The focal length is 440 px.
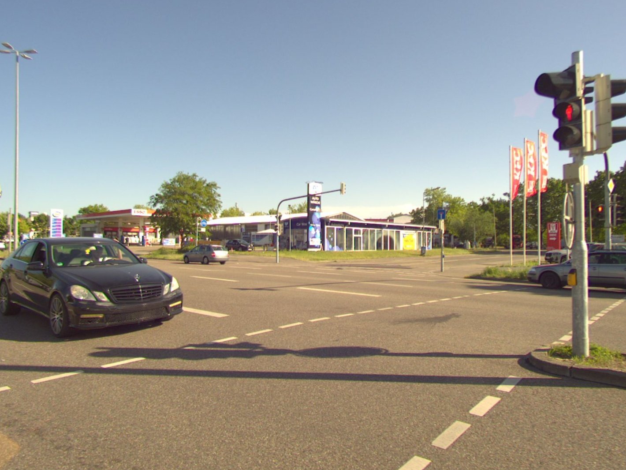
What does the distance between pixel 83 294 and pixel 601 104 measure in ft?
25.5

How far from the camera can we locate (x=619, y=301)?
1259cm

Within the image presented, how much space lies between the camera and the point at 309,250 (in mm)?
48987

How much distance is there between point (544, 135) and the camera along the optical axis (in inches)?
1189

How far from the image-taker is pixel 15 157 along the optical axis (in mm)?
30418

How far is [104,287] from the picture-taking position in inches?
297

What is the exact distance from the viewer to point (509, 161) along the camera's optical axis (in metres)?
33.5

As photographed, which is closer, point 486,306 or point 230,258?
point 486,306

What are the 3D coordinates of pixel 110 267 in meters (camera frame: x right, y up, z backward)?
(-3.82, -0.59, -8.26)

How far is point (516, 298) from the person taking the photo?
491 inches

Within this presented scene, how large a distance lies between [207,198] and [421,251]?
2823cm

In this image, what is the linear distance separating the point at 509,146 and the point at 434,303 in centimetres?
2726

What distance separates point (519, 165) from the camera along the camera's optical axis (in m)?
34.1

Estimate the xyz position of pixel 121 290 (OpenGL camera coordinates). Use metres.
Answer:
(-3.33, -0.93, -7.64)

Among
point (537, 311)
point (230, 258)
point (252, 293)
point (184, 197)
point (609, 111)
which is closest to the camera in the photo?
point (609, 111)

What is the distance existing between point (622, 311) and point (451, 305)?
3634 millimetres

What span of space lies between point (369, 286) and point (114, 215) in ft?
231

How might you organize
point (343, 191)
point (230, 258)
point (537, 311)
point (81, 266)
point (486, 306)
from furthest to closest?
point (343, 191) → point (230, 258) → point (486, 306) → point (537, 311) → point (81, 266)

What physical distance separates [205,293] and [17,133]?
1063 inches

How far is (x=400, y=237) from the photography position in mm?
65421

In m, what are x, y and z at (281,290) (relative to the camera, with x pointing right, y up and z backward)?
(-0.96, -1.64, -13.43)

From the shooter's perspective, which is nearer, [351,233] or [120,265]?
[120,265]

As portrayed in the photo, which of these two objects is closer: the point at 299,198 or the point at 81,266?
the point at 81,266
